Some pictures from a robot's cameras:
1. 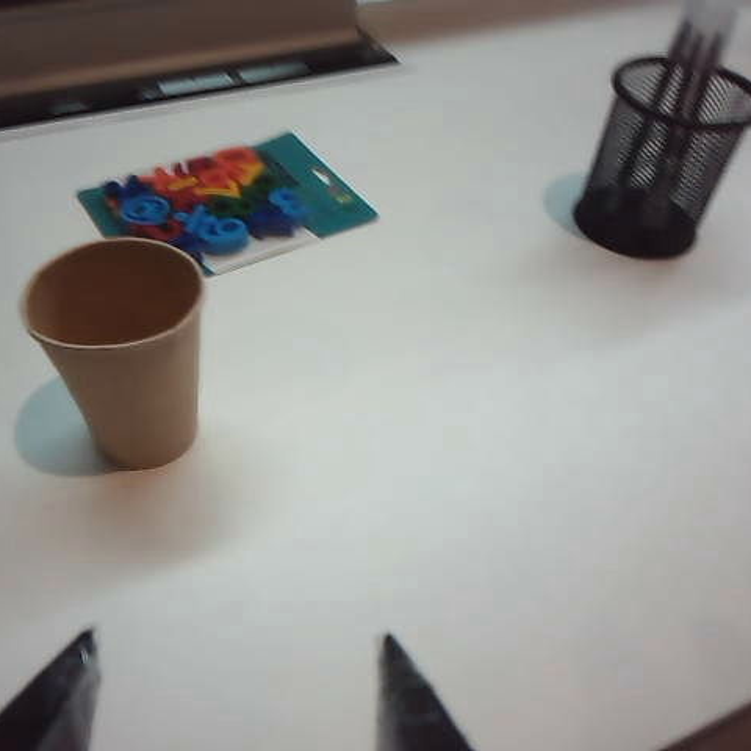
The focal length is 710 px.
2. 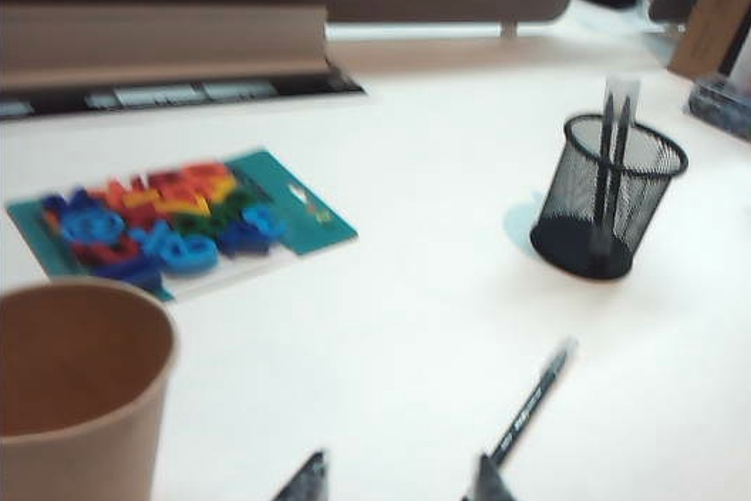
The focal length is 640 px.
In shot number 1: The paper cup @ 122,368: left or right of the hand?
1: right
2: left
2
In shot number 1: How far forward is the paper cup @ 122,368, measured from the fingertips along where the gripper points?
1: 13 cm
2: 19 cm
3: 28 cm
2
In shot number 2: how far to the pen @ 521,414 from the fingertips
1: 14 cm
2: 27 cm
2
